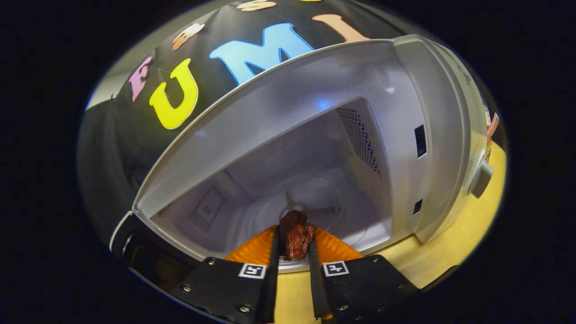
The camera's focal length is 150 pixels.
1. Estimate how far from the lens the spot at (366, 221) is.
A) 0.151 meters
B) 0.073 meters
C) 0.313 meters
A) 0.151 meters
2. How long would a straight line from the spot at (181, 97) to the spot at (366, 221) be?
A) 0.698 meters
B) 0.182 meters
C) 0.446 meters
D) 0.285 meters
A) 0.698 meters
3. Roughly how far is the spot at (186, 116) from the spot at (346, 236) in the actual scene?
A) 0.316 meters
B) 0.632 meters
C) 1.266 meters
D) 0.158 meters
B) 0.632 meters
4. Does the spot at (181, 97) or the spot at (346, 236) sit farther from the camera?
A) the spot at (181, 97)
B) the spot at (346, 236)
A) the spot at (181, 97)
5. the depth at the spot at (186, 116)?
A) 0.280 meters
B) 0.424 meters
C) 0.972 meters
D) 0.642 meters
B) 0.424 meters
